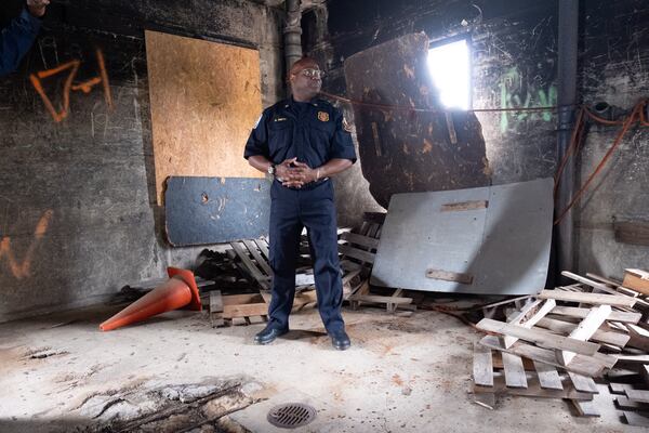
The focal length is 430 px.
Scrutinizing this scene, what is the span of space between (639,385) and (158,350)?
9.87 feet

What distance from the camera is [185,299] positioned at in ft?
13.3

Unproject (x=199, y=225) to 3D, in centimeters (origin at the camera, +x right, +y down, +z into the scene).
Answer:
(-154, 11, 533)

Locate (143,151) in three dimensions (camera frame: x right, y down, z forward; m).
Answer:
(-2.08, -0.75, 4.96)

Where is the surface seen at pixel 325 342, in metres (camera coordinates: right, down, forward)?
(0.00, 0.92, 3.17)

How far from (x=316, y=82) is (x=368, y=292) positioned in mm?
2199

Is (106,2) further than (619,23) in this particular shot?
Yes

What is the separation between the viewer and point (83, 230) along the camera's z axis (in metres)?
4.57

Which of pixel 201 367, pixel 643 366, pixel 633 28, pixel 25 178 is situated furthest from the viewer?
pixel 25 178

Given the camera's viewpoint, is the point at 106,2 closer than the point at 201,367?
No

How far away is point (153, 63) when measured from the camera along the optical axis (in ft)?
16.3

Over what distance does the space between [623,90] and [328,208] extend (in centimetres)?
264

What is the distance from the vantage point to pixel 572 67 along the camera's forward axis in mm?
3639

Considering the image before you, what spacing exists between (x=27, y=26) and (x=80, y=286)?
3.03 metres

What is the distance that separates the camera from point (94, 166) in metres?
4.62

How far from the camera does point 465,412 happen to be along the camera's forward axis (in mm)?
2137

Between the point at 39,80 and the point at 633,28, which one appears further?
the point at 39,80

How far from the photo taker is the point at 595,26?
364cm

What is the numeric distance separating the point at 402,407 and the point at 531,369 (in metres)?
0.88

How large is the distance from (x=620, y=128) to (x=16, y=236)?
18.1ft

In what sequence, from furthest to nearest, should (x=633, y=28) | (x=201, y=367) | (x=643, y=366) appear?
(x=633, y=28), (x=201, y=367), (x=643, y=366)

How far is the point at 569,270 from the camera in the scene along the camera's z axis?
382cm

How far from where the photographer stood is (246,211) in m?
5.72
